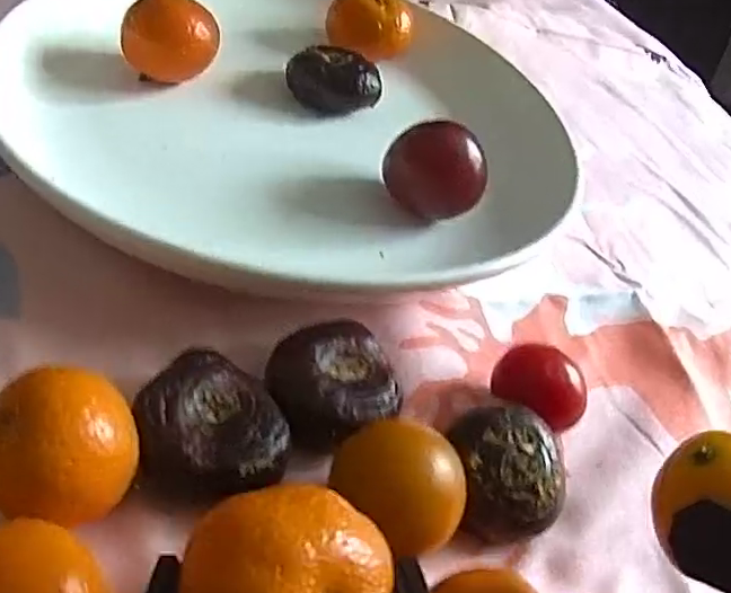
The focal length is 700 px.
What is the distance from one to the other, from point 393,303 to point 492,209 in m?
0.073

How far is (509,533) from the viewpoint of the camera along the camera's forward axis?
18.2cm

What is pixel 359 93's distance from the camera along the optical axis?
299 mm

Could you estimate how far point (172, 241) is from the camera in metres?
0.185

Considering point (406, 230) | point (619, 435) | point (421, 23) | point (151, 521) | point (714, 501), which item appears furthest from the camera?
point (421, 23)

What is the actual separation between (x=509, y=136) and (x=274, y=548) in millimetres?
260

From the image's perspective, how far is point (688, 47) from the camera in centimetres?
144.2

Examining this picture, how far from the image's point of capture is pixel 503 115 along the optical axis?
329 mm

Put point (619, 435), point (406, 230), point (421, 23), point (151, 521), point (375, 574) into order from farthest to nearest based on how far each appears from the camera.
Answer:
point (421, 23), point (406, 230), point (619, 435), point (151, 521), point (375, 574)

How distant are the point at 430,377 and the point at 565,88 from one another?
27.3 centimetres

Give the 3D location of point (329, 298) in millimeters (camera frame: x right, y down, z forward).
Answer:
(-11, 0, 209)

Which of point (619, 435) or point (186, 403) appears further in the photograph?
point (619, 435)

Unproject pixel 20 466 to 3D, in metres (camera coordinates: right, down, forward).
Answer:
(-0.076, 0.036, 0.136)

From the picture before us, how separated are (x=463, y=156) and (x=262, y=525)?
0.179m

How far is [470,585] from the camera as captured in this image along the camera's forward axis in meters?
0.152

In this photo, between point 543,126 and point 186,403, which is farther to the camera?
point 543,126

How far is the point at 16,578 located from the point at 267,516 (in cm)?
6.1

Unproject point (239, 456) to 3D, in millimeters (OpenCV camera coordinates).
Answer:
(-31, 39, 167)

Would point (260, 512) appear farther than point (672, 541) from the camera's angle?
No

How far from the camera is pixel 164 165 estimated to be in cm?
25.3

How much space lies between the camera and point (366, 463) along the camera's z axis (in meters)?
0.166

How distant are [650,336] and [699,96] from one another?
317mm

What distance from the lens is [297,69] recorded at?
29.8 centimetres
